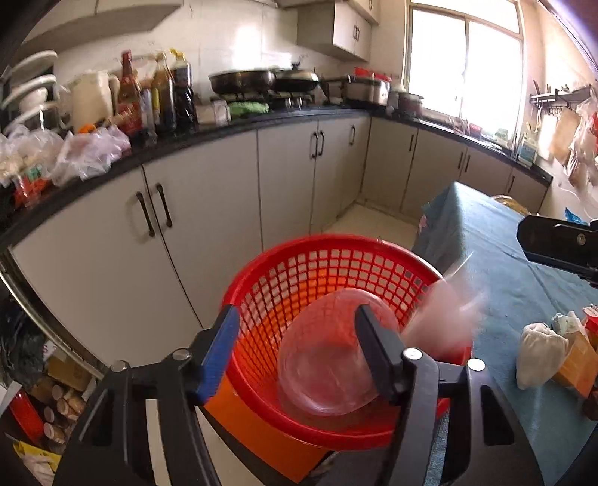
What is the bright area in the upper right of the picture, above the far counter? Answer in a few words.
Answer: A window.
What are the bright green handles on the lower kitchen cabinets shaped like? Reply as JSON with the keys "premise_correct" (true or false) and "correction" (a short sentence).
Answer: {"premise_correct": false, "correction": "The handles on the lower cabinets are black, not bright green."}
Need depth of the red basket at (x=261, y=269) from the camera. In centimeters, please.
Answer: ~21.0 cm
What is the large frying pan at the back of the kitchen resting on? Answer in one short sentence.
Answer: The frying pan is on the stove.
